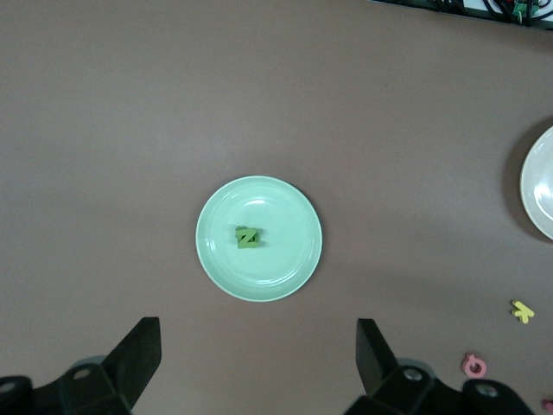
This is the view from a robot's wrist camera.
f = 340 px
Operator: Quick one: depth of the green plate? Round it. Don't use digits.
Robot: fifty-five centimetres
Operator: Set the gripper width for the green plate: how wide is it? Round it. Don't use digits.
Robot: twenty centimetres
